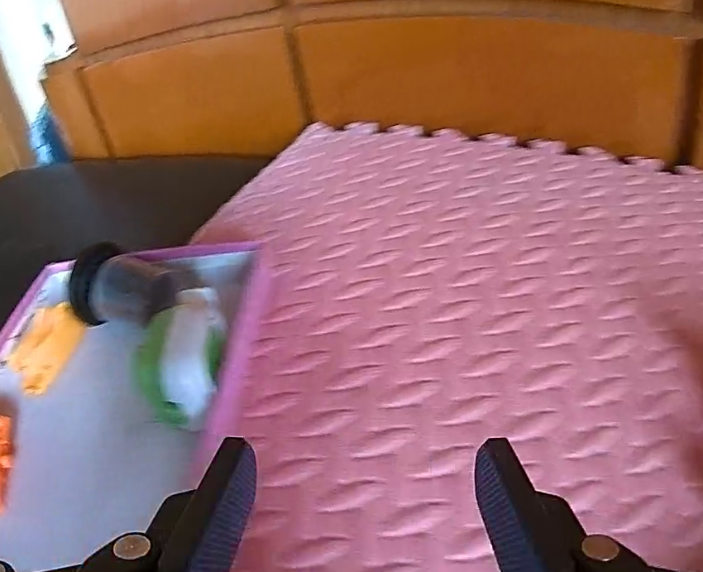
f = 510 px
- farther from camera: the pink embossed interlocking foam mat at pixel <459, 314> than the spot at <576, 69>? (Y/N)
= N.
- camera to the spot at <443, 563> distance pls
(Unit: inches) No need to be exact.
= 7
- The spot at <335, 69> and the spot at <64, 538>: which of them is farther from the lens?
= spot at <335, 69>
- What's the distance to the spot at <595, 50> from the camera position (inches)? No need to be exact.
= 14
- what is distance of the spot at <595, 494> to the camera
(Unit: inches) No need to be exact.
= 8
